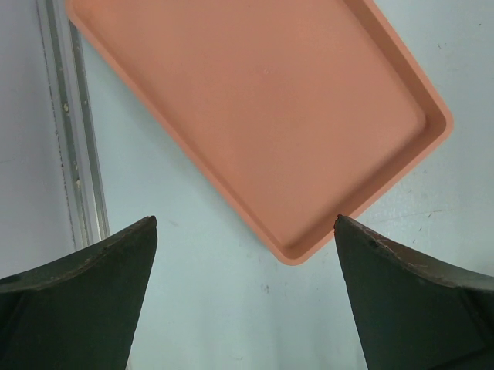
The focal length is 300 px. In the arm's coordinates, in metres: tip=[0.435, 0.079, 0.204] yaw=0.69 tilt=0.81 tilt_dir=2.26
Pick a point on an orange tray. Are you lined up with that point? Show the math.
Orange tray: pixel (299, 102)
Spot straight below the gripper: (248, 193)
Error right in the image ~ 0.053 m
Error up in the image ~ 0.095 m
Image right, in the arm's axes = (cos(yaw), sin(yaw)) = (cos(0.69), sin(0.69)) = (0.771, 0.637)
Image up, in the arm's axes = (-sin(yaw), cos(yaw)) = (-0.637, 0.771)
Move = error right * image right + error up * image up = 0.053 * (0.771, 0.637) + 0.095 * (-0.637, 0.771) = (-0.020, 0.107) m
Target = tip + move = (0.435, 0.079) + (-0.020, 0.107) = (0.415, 0.186) m
Distance to move = sqrt((-0.020)**2 + 0.107**2) = 0.109 m
Lined up (within 0.02 m)? 0.109 >= 0.02, so no
